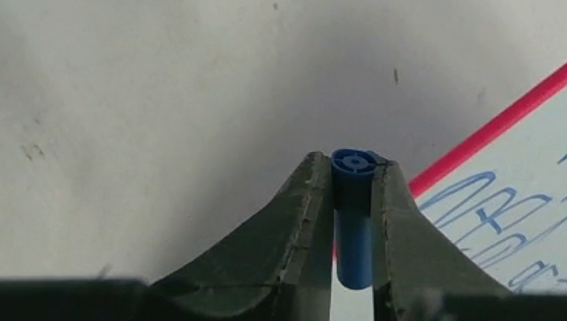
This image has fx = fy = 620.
Estimate depth: the point at (141, 173). Answer: 0.298 meters
What's the distance from my viewpoint to the point at (506, 30)? Answer: 0.487 meters
how far is it the point at (289, 247) to the point at (506, 30) Answer: 0.453 meters
